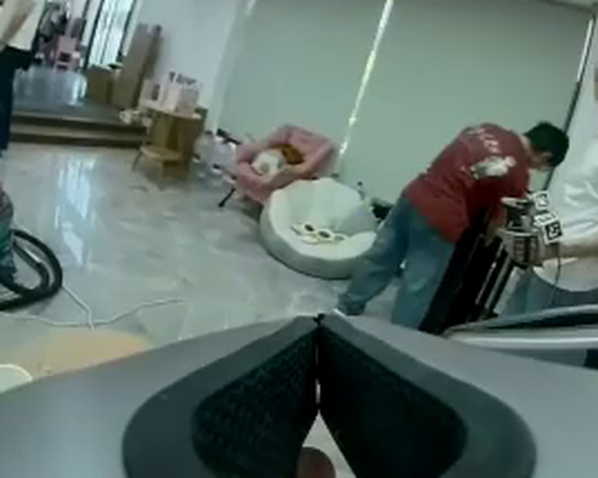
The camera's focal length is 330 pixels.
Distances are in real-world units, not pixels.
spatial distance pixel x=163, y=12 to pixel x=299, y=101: 264 centimeters
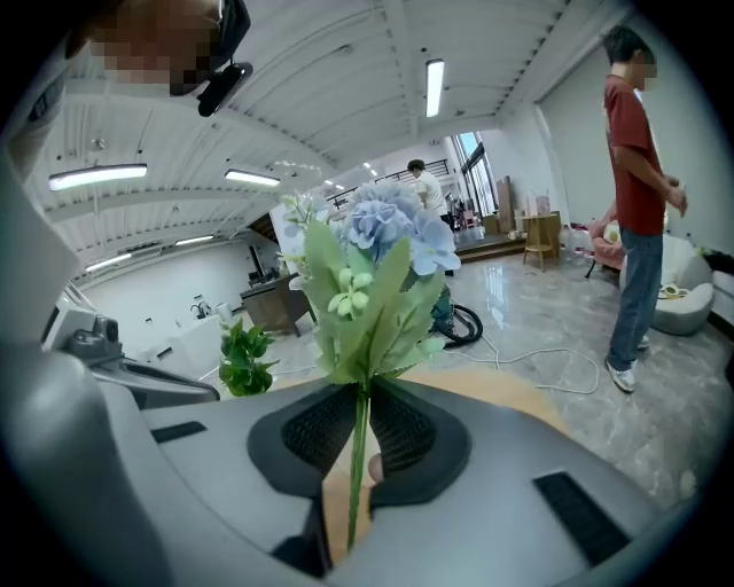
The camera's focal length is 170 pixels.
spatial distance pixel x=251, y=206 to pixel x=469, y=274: 564 centimeters
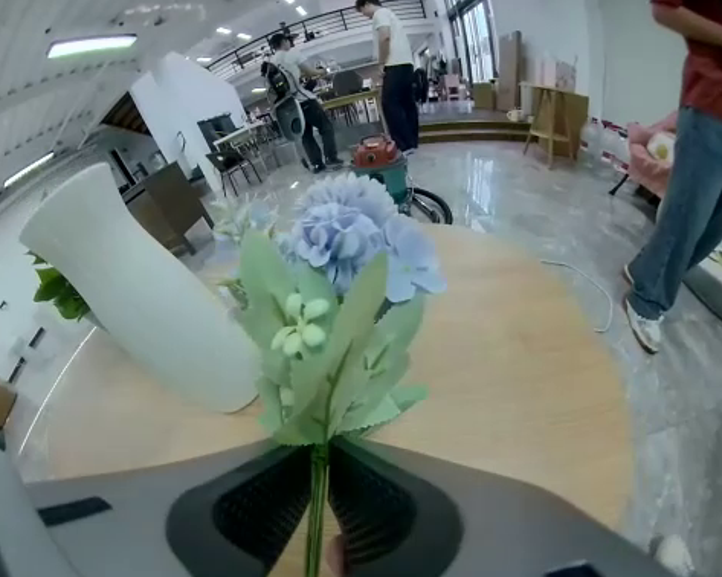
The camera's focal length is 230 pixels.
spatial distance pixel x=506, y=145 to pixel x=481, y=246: 308 centimeters
